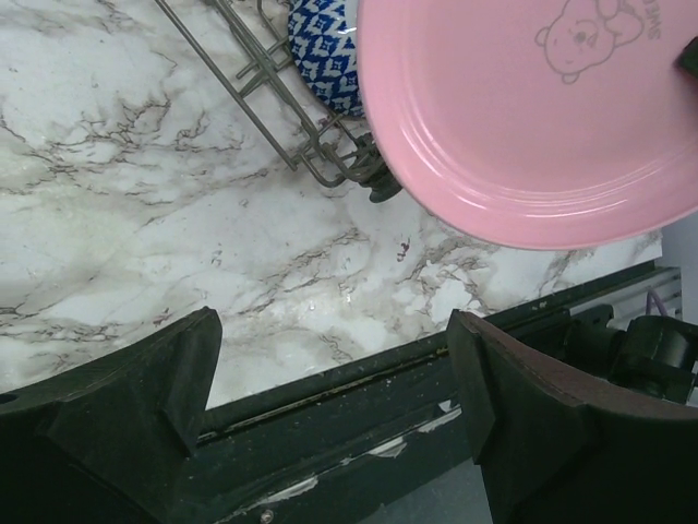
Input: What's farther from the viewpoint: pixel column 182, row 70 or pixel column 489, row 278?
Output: Pixel column 489, row 278
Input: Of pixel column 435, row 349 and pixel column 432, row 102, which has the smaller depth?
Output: Pixel column 432, row 102
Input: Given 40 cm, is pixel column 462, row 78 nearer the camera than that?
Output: Yes
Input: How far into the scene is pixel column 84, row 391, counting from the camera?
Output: Around 7.8 cm
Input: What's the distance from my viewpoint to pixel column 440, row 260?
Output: Around 43.5 cm
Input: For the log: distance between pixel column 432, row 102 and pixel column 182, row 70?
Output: Around 19.9 cm
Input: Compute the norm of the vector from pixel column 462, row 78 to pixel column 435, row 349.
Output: Around 30.7 cm
